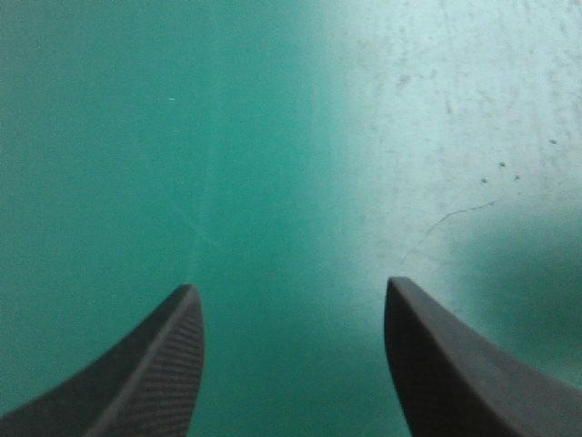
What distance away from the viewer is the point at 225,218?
0.911 feet

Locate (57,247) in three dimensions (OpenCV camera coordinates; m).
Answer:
(-0.150, 0.033, 0.296)

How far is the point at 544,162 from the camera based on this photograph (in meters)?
0.249

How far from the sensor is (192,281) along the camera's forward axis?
0.269 meters

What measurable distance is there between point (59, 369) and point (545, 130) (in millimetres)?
313

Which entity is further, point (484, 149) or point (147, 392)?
point (484, 149)

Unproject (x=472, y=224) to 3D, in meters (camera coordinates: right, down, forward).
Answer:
(0.101, 0.015, 0.247)

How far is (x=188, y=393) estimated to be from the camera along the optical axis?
104 mm

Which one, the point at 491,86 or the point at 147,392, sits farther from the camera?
the point at 491,86

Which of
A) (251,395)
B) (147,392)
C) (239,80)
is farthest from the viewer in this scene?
(239,80)

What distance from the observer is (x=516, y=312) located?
0.750 feet

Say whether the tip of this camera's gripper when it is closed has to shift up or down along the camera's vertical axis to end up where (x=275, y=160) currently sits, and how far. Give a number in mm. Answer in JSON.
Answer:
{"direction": "up", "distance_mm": 54}

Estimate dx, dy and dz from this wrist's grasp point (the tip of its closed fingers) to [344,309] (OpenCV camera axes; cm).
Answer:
(2.9, 3.0, 12.6)

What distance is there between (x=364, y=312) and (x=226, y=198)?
0.108 metres

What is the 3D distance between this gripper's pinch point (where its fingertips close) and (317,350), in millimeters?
133

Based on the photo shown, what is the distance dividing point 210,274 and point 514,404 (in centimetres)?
21.9

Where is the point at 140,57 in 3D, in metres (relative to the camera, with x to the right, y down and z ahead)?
(-0.108, -0.102, 0.334)

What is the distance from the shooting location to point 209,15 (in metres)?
0.334

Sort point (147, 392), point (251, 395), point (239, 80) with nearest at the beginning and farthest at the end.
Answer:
1. point (147, 392)
2. point (251, 395)
3. point (239, 80)

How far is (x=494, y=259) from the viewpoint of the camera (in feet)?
0.784

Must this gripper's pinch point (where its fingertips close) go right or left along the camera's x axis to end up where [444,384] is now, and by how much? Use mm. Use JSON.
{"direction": "right", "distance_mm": 26}

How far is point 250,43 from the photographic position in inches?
12.50

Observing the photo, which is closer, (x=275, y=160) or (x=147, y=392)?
(x=147, y=392)

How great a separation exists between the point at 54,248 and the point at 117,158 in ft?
0.232

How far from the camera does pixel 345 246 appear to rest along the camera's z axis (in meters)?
0.257

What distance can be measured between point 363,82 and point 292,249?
0.117 m

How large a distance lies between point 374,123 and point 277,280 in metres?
0.113
